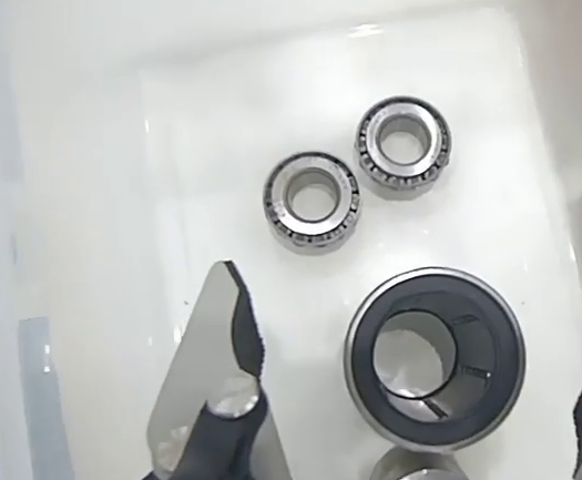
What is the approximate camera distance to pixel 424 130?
0.692 ft

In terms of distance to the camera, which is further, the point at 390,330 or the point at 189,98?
the point at 189,98

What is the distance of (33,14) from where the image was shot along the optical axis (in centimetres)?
18.6

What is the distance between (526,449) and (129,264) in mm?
174

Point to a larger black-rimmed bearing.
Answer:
(435, 302)

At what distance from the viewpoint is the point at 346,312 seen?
0.705 feet

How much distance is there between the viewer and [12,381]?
132 millimetres

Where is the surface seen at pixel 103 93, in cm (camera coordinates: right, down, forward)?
(-7.7, -6.1, 24.6)

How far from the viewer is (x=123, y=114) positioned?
9.60 inches

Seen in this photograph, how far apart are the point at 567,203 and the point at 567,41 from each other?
0.066 meters

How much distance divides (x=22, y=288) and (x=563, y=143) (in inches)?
7.71

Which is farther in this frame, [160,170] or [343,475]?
[160,170]

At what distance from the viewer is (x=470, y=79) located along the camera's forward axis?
22.5cm

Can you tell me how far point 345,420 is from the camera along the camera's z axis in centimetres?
20.7

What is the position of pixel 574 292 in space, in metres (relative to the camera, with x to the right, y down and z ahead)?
(0.115, 0.021, 0.200)

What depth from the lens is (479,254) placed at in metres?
0.210

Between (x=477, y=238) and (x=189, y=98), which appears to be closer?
(x=477, y=238)

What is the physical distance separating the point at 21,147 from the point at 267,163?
3.86 inches
